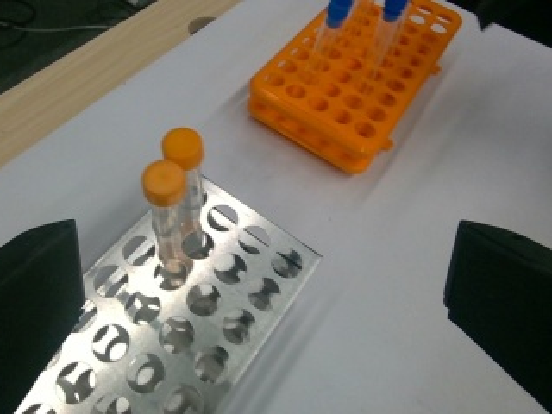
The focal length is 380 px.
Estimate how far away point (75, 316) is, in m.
0.08
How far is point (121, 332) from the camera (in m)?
0.19
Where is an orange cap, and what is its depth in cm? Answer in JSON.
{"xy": [181, 147], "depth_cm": 18.7}
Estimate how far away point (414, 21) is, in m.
0.40
